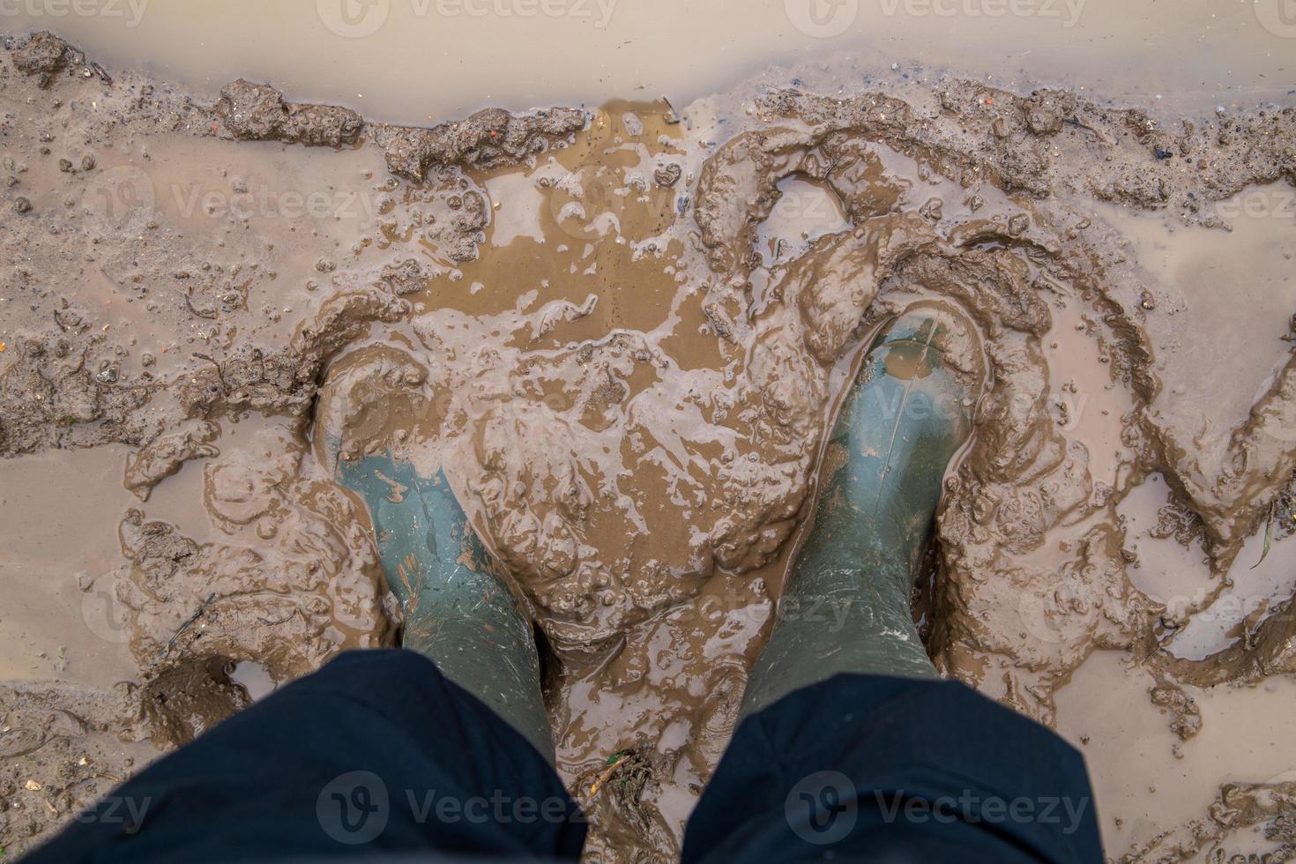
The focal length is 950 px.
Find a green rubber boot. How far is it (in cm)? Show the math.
Position in the image: (875, 510)
Edges: (747, 715), (949, 307)
Size in the image = √((949 - 747)² + (715 - 307)²) = 455 px
Physical size ≈ 28.0 cm
Depth = focal length · physical size / size in the image = 950 · 28.0 / 455 = 58.5 cm
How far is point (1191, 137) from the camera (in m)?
0.580
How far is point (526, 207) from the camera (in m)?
0.586
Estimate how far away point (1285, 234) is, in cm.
57.6
